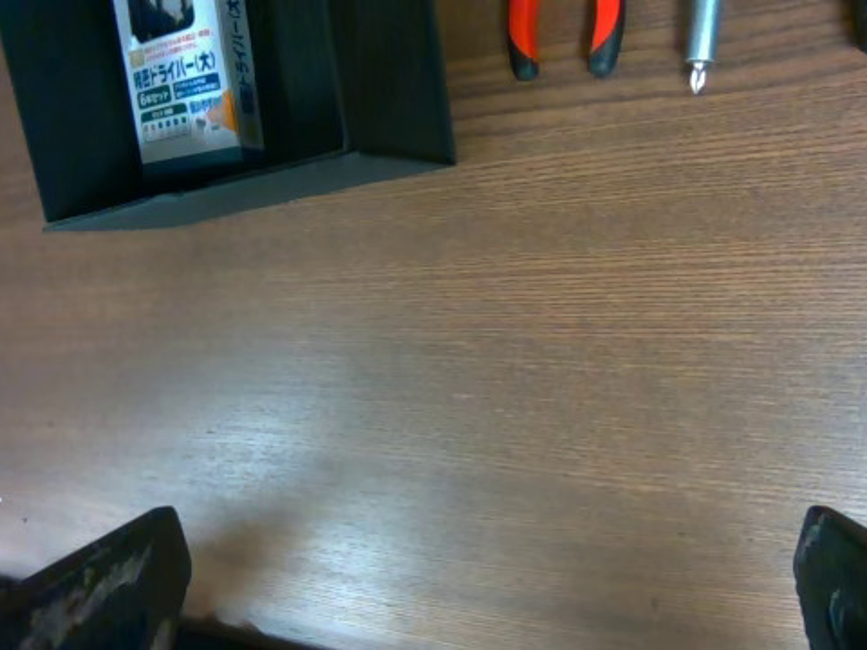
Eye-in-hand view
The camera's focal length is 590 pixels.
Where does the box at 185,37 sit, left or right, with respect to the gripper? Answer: left
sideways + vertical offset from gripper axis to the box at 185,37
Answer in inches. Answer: left by 6.7, then up by 3.2
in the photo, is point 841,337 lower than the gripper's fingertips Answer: no
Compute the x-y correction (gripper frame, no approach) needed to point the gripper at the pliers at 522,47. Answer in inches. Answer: right by 0.4, then up by 2.9
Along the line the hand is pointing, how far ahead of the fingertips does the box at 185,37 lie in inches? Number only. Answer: 10.7
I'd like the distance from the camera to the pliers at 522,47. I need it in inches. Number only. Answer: 10.2
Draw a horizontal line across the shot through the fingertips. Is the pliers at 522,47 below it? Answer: no
